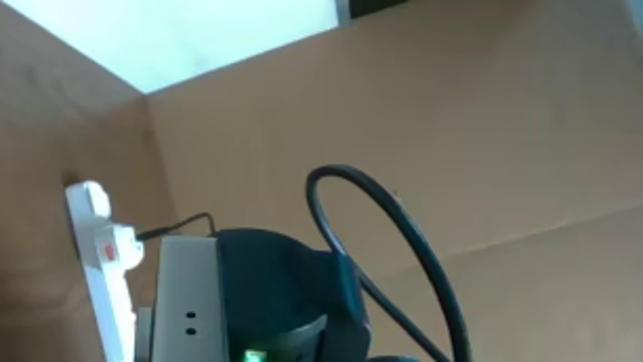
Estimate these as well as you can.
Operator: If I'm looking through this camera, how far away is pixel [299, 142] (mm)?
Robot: Estimated at 1144 millimetres.
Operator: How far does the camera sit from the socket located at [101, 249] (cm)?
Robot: Its depth is about 72.5 centimetres.
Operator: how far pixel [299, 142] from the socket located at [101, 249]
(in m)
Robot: Just about 0.486 metres.
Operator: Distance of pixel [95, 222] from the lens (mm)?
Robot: About 736 millimetres from the camera.
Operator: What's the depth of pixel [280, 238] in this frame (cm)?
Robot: I'd estimate 26.8 centimetres.
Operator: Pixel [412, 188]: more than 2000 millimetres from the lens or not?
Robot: No
